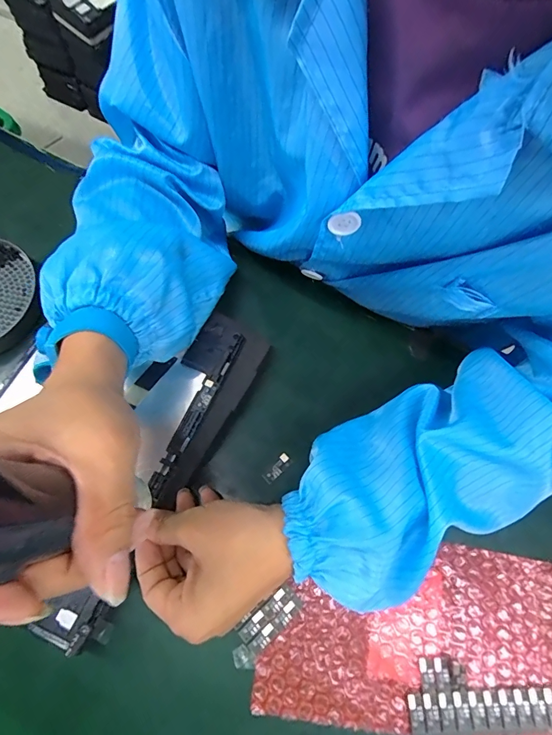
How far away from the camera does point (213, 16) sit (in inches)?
9.09

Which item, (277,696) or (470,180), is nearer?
(470,180)

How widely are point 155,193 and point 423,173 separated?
0.671 feet

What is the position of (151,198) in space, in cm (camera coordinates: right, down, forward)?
(-9.5, -12.8, 30.2)

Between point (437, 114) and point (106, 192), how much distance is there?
0.745 feet

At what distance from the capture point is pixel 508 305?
241mm

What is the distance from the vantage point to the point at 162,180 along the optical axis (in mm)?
293

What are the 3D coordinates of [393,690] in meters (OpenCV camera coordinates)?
(0.077, 0.210, 0.260)

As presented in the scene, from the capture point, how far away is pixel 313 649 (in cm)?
26.8

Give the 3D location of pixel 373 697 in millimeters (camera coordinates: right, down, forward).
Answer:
(63, 214, 259)

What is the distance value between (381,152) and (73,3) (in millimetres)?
1097

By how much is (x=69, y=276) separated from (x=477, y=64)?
23.1 cm

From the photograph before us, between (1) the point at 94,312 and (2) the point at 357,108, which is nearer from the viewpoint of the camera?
(2) the point at 357,108

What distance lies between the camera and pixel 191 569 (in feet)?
0.780

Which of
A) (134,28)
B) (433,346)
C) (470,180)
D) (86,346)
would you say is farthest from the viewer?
(433,346)

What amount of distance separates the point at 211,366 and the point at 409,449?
15.8 cm

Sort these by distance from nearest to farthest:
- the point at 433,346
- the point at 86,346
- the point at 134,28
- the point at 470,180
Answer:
the point at 470,180 < the point at 86,346 < the point at 134,28 < the point at 433,346

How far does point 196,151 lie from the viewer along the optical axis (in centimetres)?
28.9

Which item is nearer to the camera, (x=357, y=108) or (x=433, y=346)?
(x=357, y=108)

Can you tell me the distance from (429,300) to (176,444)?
8.26 inches

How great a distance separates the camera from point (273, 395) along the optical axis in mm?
339

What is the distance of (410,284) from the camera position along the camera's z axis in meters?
0.279

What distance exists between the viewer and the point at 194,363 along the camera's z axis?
0.314 metres
